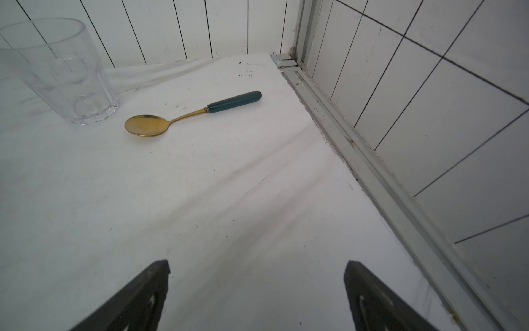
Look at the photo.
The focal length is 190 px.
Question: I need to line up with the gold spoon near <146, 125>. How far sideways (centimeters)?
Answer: 14 cm to the left.

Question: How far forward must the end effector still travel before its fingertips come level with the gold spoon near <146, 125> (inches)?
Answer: Roughly 6 in.

